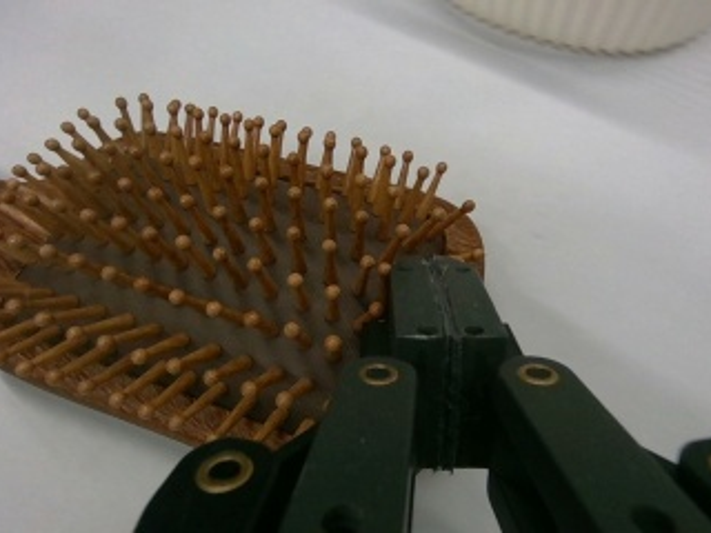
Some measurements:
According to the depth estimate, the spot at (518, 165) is 6in from the camera.
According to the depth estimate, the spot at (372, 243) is 5in from the camera.
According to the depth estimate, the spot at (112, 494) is 4in from the camera.
